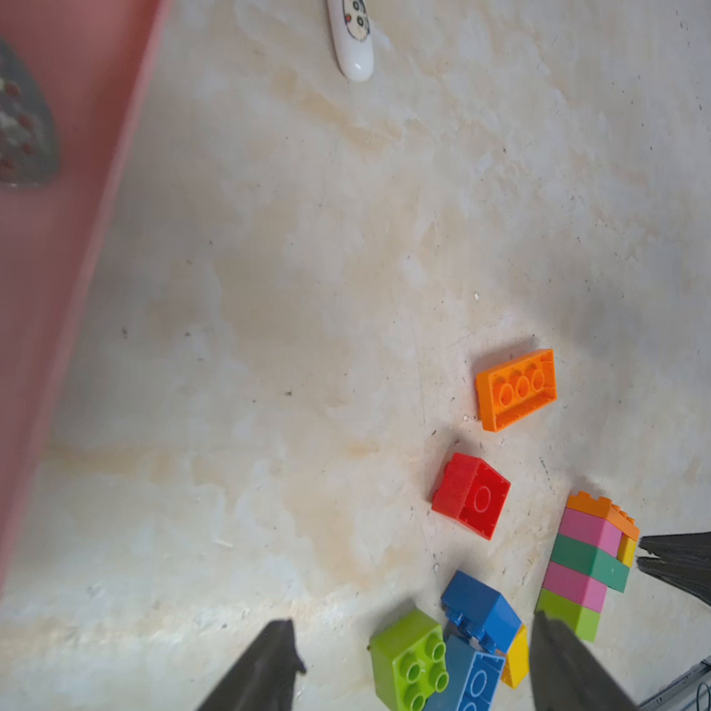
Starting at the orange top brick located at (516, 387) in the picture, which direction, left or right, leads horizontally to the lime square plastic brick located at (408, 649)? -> left
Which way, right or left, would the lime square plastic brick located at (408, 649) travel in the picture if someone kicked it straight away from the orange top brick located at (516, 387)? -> left
